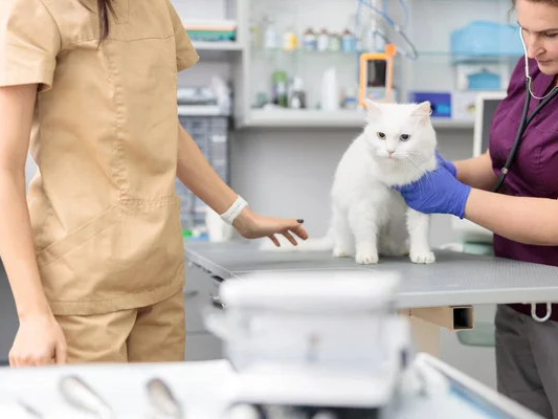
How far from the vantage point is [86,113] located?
0.93m

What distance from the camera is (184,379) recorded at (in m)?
0.63

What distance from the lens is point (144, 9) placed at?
1.02 m

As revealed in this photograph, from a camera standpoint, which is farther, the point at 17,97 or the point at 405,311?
the point at 405,311

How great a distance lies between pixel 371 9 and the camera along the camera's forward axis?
257cm

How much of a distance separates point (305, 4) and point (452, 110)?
0.77 meters

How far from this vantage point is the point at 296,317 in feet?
1.43

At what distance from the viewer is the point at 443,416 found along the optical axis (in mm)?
536

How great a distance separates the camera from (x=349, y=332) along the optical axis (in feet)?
1.44

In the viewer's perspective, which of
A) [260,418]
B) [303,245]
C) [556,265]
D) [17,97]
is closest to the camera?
[260,418]

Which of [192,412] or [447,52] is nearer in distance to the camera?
[192,412]

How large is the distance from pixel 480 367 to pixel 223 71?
62.2 inches

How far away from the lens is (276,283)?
17.6 inches

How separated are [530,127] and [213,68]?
1.67 metres

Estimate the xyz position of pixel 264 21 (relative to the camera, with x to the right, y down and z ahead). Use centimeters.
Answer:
(-6, -76, 255)

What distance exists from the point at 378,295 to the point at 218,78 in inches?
89.4

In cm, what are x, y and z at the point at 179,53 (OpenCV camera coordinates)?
(-19, -30, 120)

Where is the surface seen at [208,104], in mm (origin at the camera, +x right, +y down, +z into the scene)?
(-280, -419, 2497)

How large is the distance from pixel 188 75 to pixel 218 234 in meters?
0.76

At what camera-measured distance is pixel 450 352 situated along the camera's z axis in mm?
2368

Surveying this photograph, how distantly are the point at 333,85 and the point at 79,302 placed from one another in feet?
5.90

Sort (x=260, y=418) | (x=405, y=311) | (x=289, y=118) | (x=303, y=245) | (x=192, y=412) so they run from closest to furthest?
(x=260, y=418), (x=192, y=412), (x=405, y=311), (x=303, y=245), (x=289, y=118)

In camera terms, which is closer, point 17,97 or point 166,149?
point 17,97
